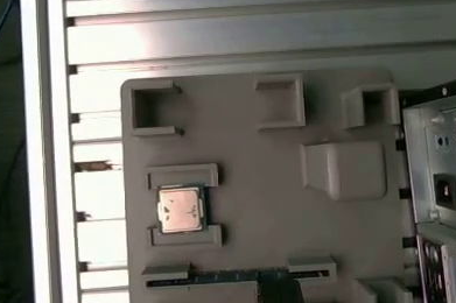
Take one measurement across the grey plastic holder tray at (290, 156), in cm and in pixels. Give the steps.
True span ~ 22.5 cm
Opposite edges: (128, 214), (407, 202)
Span in pixels = sqrt((407 - 128)**2 + (214 - 202)**2) = 279 px
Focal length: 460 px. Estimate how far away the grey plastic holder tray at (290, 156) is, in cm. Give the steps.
Depth = focal length * true span / span in pixels = 460 * 22.5 / 279 = 37.1 cm
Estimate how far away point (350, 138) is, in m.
0.371
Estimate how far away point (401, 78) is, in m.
0.381
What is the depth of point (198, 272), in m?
0.363
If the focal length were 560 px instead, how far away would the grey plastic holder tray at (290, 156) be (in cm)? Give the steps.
Depth = focal length * true span / span in pixels = 560 * 22.5 / 279 = 45.2 cm
